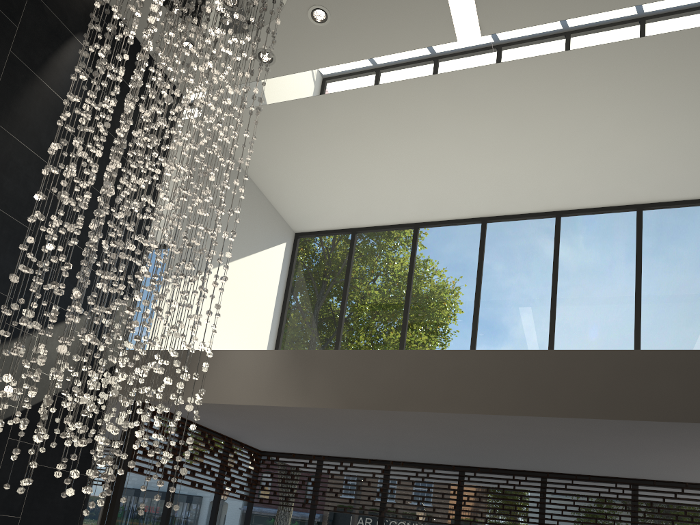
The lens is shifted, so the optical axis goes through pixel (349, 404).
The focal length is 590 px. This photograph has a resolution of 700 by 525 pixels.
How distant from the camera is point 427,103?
5.64 metres

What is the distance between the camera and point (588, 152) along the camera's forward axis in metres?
5.98

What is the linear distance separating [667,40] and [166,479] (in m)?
5.73

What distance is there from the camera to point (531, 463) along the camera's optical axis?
581cm

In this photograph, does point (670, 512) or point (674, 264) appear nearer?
point (670, 512)

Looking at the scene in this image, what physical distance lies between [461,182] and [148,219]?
3.46 meters

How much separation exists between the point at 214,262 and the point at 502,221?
3.50 metres

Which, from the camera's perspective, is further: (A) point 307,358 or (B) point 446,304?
(B) point 446,304

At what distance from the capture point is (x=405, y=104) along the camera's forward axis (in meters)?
5.69

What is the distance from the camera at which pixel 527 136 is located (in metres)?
5.88

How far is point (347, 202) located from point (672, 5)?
3904mm

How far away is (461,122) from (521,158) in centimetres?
82

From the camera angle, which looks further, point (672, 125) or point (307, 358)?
point (672, 125)

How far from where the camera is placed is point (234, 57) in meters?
3.87

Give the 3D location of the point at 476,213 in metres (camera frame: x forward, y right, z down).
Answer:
(7.26, 1.55, -2.35)

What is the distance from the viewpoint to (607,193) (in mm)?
6563

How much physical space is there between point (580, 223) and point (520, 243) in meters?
0.70

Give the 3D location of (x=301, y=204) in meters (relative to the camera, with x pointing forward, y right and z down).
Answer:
(7.58, -0.62, -2.57)

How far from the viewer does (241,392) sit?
508 cm

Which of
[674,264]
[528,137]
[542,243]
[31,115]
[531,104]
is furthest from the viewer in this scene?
[542,243]

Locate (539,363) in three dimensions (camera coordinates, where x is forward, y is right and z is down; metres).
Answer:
(4.23, 1.36, -0.29)

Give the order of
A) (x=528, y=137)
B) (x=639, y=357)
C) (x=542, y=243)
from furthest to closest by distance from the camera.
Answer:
(x=542, y=243)
(x=528, y=137)
(x=639, y=357)

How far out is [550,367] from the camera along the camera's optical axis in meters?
4.19
